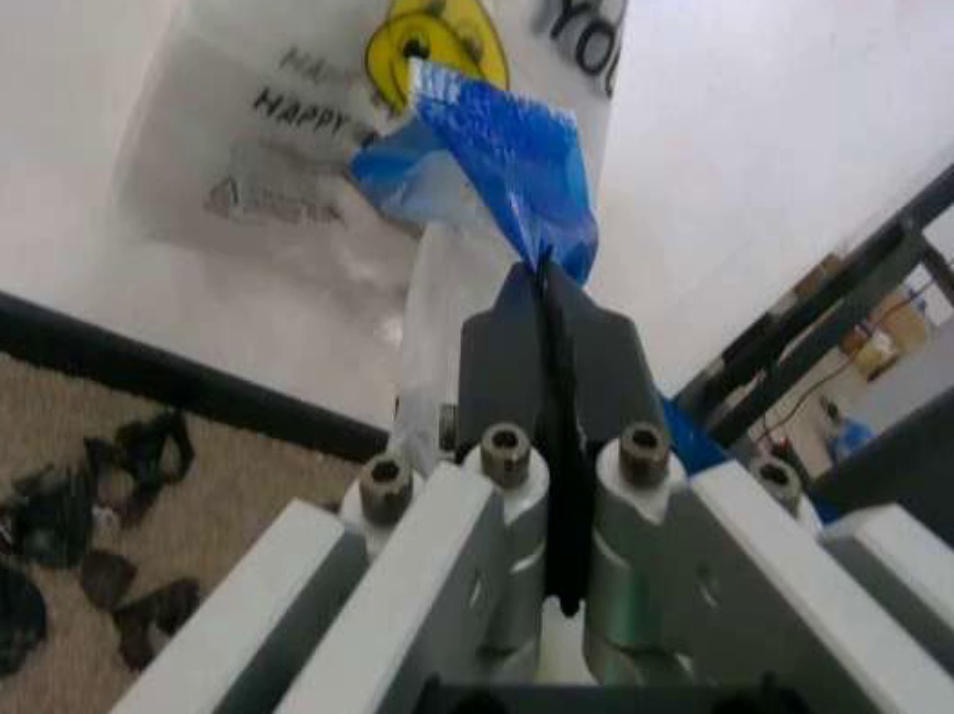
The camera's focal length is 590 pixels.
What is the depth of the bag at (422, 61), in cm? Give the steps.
Real span ≈ 27.3 cm
Endpoints: (171, 28), (611, 86)
Apparent span = √((611 - 171)² + (86 - 28)²) = 444 px
Depth = focal length × real span / apparent span = 590 × 27.3 / 444 = 36.3 cm
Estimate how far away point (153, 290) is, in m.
0.491
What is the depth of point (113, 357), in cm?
51.5
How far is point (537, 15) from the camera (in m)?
0.387
